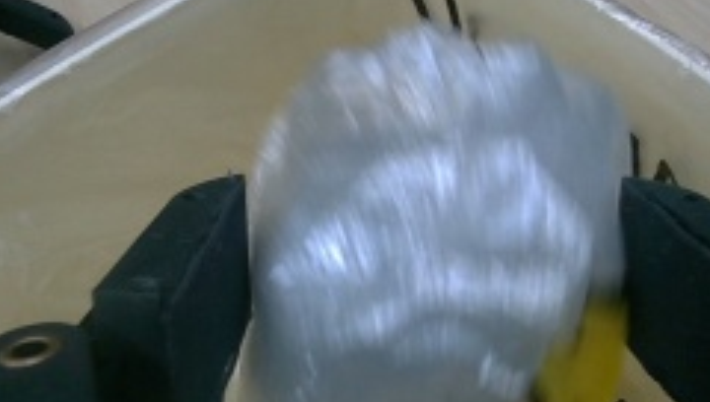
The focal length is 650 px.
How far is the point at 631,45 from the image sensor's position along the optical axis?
13.2 cm

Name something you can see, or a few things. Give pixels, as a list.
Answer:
- crumpled clear wrapper (430, 267)

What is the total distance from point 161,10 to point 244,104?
0.133ft

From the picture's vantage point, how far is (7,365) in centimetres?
6.3

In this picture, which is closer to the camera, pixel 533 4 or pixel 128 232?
pixel 533 4

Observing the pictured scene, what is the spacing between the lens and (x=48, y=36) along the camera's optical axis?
0.322m

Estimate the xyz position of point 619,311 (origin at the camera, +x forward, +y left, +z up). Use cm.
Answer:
(9.4, -3.9, -1.6)

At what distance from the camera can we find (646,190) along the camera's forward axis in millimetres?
91

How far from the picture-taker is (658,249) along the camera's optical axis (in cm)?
8.6

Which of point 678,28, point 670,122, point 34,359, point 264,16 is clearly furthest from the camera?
point 678,28

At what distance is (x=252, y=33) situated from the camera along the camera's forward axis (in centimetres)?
16.0

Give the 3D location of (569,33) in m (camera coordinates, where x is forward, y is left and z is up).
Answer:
(0.144, -0.049, 0.038)

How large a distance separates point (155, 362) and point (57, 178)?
97mm

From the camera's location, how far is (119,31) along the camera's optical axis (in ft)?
0.456

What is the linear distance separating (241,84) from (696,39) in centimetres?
24.6

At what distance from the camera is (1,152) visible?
138 mm

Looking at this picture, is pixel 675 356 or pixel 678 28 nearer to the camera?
pixel 675 356

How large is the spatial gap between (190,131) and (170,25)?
33mm
